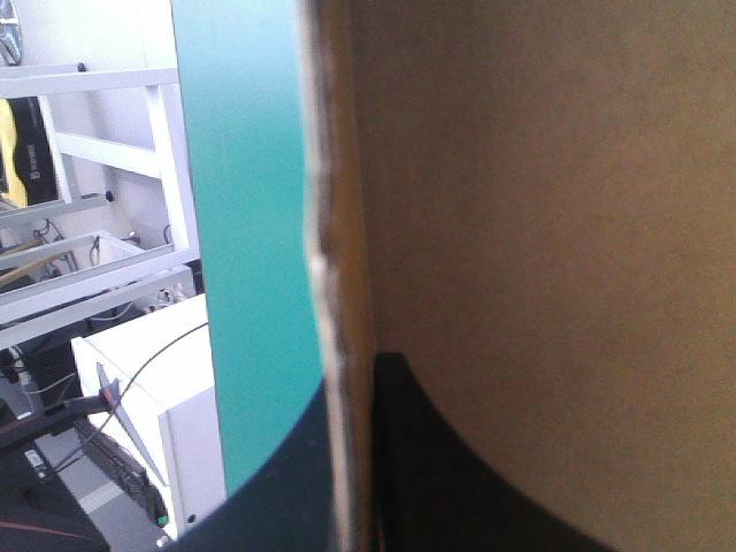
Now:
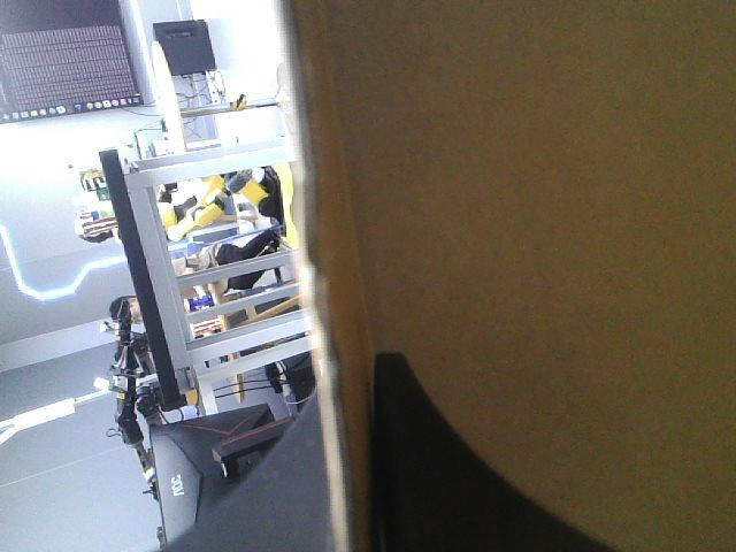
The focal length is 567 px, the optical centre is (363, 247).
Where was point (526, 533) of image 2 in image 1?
on the gripper
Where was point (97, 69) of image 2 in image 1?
out of view
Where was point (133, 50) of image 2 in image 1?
out of view
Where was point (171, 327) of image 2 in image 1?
out of view
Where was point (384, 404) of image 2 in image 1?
on the gripper
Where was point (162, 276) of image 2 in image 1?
out of view
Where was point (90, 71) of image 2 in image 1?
out of view
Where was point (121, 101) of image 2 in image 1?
out of view
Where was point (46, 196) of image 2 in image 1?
out of view
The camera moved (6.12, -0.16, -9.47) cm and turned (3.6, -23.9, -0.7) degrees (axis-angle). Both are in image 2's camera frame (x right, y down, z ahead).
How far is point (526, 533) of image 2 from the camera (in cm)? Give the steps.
Match in image 1: it moves with the camera, so can't triangulate
Estimated depth: about 6.0 cm
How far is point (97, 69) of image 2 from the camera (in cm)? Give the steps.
Match in image 1: out of view, so can't triangulate
Estimated depth: about 375.5 cm
